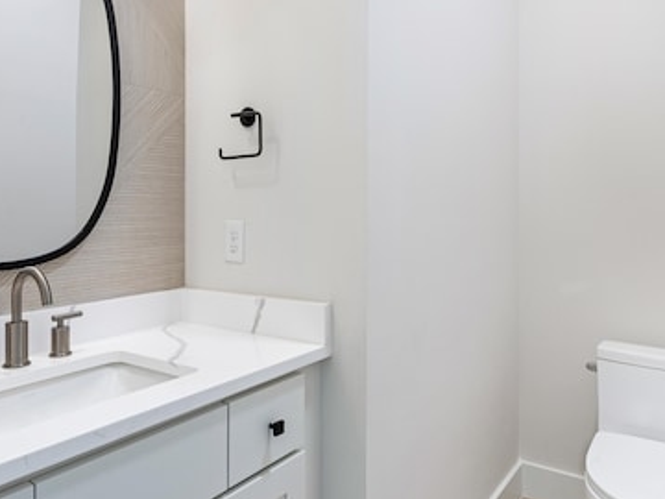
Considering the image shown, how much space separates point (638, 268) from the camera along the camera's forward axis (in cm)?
223

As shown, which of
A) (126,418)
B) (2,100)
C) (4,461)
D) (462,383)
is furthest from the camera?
(462,383)

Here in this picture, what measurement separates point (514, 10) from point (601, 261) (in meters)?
1.03

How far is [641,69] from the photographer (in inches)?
84.7

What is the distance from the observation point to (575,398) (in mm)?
2393

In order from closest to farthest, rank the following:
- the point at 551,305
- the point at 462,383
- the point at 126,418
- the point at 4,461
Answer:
1. the point at 4,461
2. the point at 126,418
3. the point at 462,383
4. the point at 551,305

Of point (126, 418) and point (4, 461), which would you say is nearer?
point (4, 461)

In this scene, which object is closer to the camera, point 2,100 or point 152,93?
point 2,100

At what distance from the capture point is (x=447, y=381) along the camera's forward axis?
187 cm

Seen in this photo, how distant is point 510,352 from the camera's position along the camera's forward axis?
2405mm

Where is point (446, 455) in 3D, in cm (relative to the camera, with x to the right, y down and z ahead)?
(34, 62, 187)

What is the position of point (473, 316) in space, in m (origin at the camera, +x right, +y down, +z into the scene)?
(0.47, 0.22, 2.04)

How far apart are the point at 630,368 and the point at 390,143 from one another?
1237 mm

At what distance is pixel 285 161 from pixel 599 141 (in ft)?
4.43

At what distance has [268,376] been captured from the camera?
4.24 feet

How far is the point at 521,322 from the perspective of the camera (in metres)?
2.47

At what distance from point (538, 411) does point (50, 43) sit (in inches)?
86.1

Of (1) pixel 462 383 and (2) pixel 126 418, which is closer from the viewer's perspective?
(2) pixel 126 418

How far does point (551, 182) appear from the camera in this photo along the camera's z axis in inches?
92.9

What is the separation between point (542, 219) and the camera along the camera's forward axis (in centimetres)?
240

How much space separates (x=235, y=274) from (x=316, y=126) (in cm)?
48

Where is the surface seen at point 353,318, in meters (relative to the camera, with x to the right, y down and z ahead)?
(0.05, 0.16, 1.45)

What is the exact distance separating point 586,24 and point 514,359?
1.33 meters
